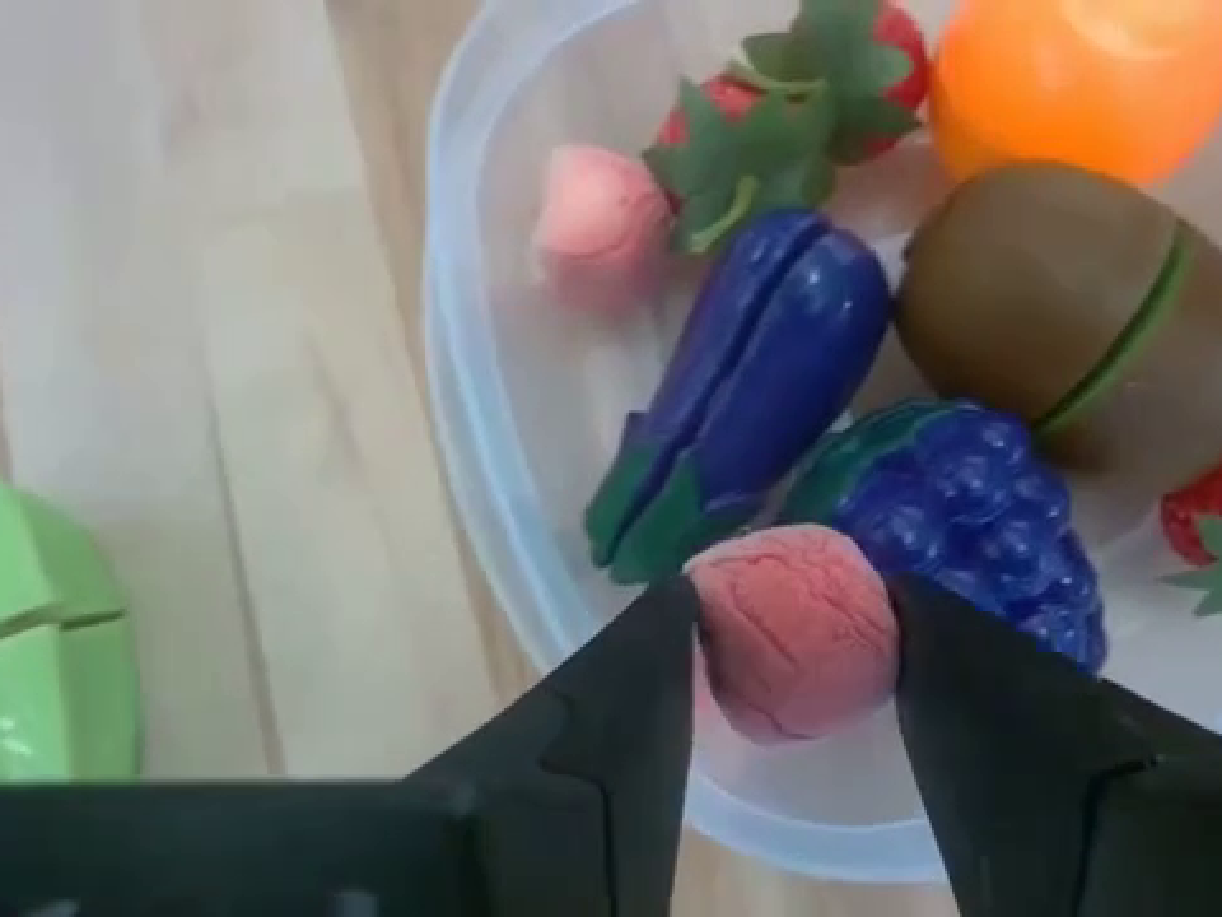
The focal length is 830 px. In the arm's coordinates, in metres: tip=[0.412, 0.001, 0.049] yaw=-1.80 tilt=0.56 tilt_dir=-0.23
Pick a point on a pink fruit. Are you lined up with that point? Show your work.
Pink fruit: pixel (793, 627)
Where the gripper would land: (792, 604)
Error right in the picture ≈ -0.001 m
Error up in the picture ≈ -0.002 m
Picture right, in the arm's axes = (cos(yaw), sin(yaw)) = (cos(-1.80), sin(-1.80)) = (-0.227, -0.974)
Picture up, in the arm's axes = (-sin(yaw), cos(yaw)) = (0.974, -0.227)
Move = error right × picture right + error up × picture up = -0.001 × (-0.227, -0.974) + (-0.002) × (0.974, -0.227) = (-0.002, 0.001) m
Goal = tip + move = (0.412, 0.001) + (-0.002, 0.001) = (0.410, 0.002) m
Length of the move = √((-0.002)² + 0.001²) = 0.002 m
Lined up (within 0.02 m)? 0.002 < 0.02, so yes
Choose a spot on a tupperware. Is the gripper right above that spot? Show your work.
Tupperware: pixel (484, 482)
Where the gripper would land: (792, 604)
Error right in the picture ≈ -0.059 m
Error up in the picture ≈ 0.028 m
Picture right, in the arm's axes = (cos(yaw), sin(yaw)) = (cos(-1.80), sin(-1.80)) = (-0.227, -0.974)
Picture up, in the arm's axes = (-sin(yaw), cos(yaw)) = (0.974, -0.227)
Move = error right × picture right + error up × picture up = -0.059 × (-0.227, -0.974) + 0.028 × (0.974, -0.227) = (0.041, 0.051) m
Goal = tip + move = (0.412, 0.001) + (0.041, 0.051) = (0.453, 0.052) m
Length of the move = √(0.041² + 0.051²) = 0.065 m
Lined up (within 0.02 m)? 0.065 ≥ 0.02, so no
